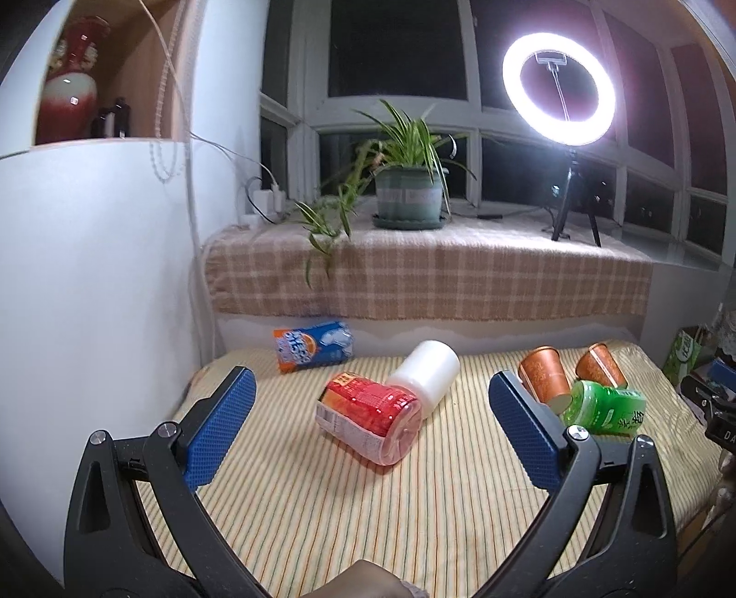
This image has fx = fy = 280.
object width the blue-orange packet: 6.3 centimeters
the blue-orange packet max extent: 11.7 centimeters
camera-nearest of the blue-orange packet and the striped cloth at column 297, row 505: the striped cloth
